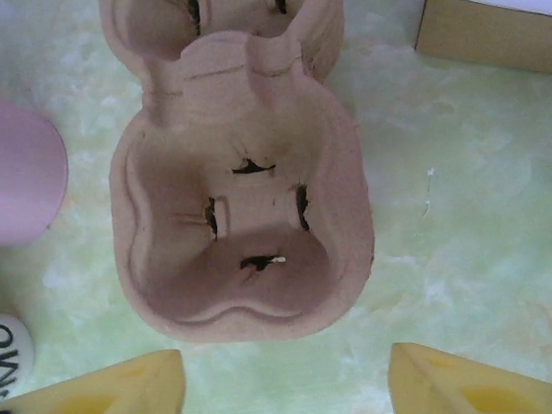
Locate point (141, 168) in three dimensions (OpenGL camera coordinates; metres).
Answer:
(-0.058, 0.017, -0.168)

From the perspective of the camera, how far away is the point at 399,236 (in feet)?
0.730

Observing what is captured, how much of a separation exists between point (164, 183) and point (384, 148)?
130 millimetres

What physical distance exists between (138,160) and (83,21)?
7.59 inches

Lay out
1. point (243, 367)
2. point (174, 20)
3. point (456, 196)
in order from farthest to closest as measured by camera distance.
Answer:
point (243, 367) → point (456, 196) → point (174, 20)

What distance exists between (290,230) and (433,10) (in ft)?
0.410

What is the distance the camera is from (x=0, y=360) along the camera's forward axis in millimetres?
247

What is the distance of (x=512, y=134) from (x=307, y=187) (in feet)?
0.418

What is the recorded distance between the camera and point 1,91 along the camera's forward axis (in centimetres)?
30.5

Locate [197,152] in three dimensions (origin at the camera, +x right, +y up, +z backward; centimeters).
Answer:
(-3.7, 2.6, -18.5)

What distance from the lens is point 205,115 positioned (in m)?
0.160

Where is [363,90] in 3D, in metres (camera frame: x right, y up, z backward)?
(0.054, 0.071, -0.235)

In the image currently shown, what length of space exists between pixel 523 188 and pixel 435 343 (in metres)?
0.099

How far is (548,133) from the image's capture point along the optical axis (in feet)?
0.683

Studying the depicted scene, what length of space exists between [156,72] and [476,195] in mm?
179

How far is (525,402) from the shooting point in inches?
2.51

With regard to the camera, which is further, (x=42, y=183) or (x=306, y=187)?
(x=42, y=183)

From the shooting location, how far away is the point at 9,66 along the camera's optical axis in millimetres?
305

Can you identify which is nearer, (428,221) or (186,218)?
(186,218)

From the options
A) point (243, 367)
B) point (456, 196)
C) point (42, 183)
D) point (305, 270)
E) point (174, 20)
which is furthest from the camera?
point (42, 183)

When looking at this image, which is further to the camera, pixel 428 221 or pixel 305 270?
pixel 428 221

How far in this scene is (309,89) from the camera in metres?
0.150

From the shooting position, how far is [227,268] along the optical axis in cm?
18.4
